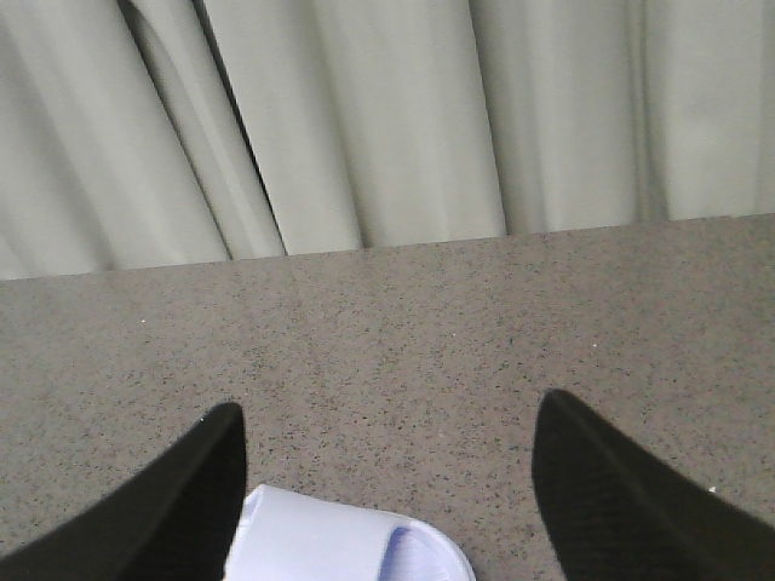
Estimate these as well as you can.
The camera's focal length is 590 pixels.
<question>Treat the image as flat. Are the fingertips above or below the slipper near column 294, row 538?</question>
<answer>The fingertips appear above the slipper near column 294, row 538 in the image.</answer>
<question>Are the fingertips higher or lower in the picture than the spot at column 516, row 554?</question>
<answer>The fingertips are higher in the picture.</answer>
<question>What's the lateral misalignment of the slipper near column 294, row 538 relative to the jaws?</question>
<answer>For the slipper near column 294, row 538: 0.050 metres left.</answer>
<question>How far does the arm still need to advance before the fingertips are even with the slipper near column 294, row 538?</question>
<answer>0.149 metres forward.</answer>
